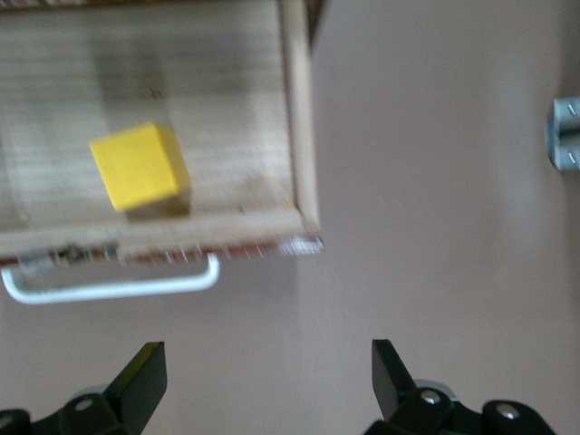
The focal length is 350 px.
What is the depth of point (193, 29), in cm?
27.6
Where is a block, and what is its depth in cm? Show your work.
Position in the image: (140, 167)
Edges: (129, 129), (152, 201)
Apparent span = sqrt((152 - 129)^2 + (201 - 129)^2) = 76 px
Real span ≈ 5.1 cm
Depth = focal length * real span / apparent span = 350 * 5.1 / 76 = 23.5 cm
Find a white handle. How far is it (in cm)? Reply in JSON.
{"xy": [110, 290], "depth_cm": 27.5}
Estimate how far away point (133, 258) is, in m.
0.239
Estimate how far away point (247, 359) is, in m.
0.435
